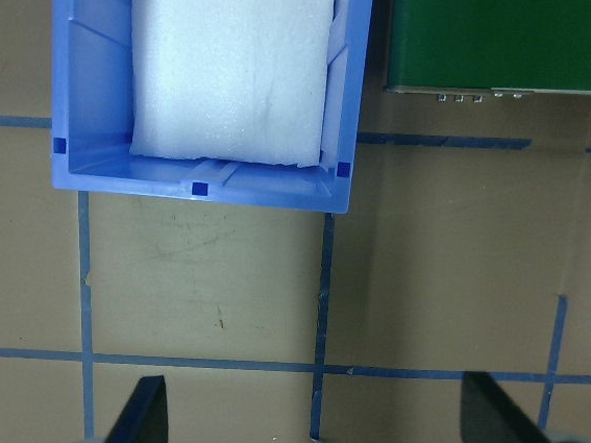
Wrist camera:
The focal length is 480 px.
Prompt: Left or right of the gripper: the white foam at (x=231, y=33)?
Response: Left

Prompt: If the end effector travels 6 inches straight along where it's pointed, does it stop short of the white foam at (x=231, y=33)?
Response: Yes

